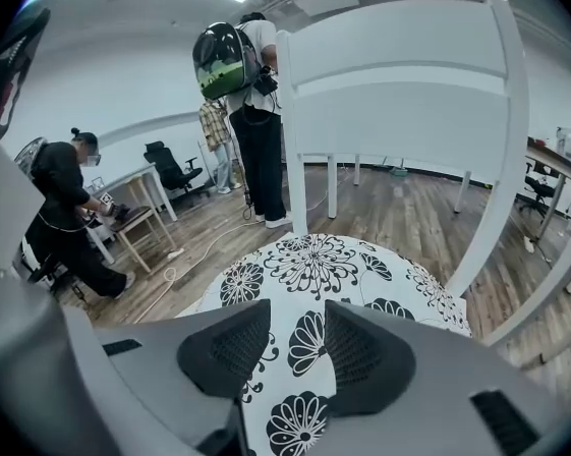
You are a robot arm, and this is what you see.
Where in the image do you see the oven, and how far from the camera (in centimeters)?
oven not found
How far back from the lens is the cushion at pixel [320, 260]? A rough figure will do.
25 cm
